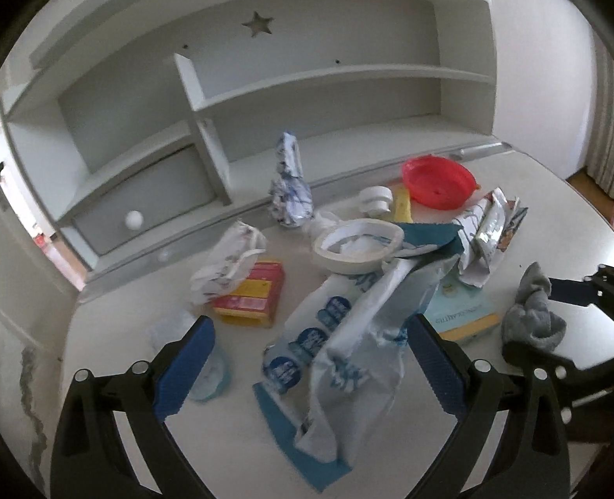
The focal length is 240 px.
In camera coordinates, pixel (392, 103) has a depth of 41.3 cm.
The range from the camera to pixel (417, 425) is 11.4 cm.
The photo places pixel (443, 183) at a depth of 27.0 cm.
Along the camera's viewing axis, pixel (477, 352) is 13.5 cm out.
